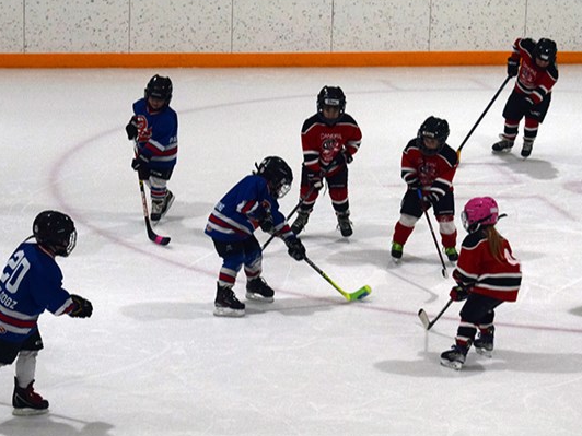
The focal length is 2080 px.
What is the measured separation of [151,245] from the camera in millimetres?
11931

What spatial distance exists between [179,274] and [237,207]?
1.32m

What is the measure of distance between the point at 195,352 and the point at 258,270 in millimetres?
1103

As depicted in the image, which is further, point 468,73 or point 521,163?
point 468,73

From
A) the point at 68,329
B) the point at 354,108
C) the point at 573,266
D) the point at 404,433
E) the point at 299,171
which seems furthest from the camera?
the point at 354,108

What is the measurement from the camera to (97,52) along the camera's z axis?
1997 cm

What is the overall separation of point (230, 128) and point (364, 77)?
12.4 ft

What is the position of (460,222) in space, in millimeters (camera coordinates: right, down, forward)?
(1050, 27, 12905)

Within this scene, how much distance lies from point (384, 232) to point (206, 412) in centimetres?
446

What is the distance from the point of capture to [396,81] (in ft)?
65.1

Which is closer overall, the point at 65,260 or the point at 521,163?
the point at 65,260

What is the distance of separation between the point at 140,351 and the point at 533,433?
81.4 inches

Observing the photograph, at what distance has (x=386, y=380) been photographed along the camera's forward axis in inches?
350

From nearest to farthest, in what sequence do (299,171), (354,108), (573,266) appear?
(573,266) < (299,171) < (354,108)

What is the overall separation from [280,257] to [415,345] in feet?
7.31

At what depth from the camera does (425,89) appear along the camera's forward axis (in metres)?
19.3

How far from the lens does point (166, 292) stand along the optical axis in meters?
10.6

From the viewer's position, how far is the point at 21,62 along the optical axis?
19.8m

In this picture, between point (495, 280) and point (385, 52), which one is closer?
point (495, 280)

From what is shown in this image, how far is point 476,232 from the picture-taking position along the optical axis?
888 cm

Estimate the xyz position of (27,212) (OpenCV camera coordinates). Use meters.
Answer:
(-1.61, -0.03, 12.76)

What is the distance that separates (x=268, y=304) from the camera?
34.2 ft

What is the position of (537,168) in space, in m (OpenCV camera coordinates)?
(1.79, -0.36, 15.06)
